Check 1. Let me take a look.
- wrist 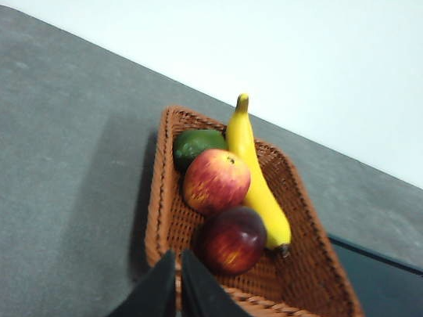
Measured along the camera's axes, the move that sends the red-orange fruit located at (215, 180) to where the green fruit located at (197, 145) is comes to 2 cm to the left, 4 cm up and 6 cm forward.
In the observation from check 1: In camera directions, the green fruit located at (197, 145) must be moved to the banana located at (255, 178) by 7 cm to the right, 4 cm down and 1 cm forward.
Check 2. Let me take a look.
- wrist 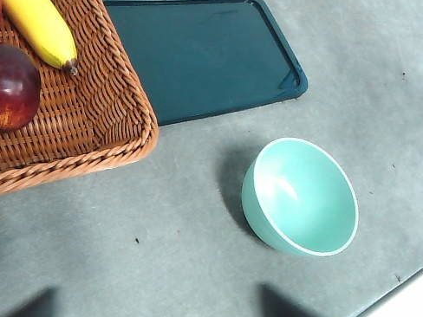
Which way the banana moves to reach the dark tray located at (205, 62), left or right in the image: right.
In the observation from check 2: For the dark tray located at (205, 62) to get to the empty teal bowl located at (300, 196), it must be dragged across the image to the right.
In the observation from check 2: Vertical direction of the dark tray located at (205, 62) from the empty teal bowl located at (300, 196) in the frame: up
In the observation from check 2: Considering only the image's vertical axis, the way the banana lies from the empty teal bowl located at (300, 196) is up.
